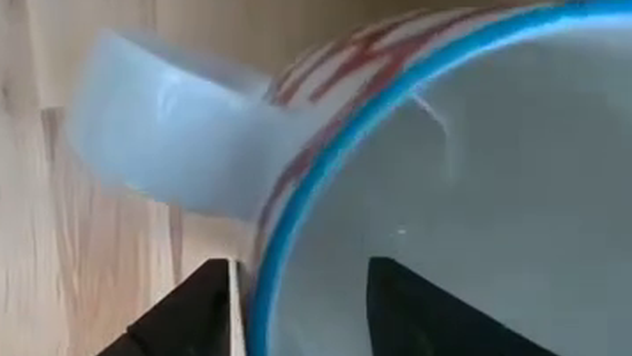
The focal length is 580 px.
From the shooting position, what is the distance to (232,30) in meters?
0.205

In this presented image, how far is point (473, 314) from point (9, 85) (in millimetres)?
179

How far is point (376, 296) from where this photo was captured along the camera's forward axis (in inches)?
3.90

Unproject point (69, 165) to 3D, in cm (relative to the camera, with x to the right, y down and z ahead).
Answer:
(-9.2, -0.5, 20.6)

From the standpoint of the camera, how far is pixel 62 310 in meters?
0.221

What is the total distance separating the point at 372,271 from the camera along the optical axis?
0.337 ft

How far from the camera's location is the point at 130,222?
0.217m

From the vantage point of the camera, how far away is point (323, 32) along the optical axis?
0.213m

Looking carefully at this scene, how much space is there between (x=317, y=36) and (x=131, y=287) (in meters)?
0.122

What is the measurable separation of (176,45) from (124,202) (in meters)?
0.063

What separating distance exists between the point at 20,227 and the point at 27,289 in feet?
0.087

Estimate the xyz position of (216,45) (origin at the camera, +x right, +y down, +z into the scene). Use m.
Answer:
(-0.036, -0.048, 0.206)

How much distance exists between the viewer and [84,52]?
19.6 cm

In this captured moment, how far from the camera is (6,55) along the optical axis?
0.190m
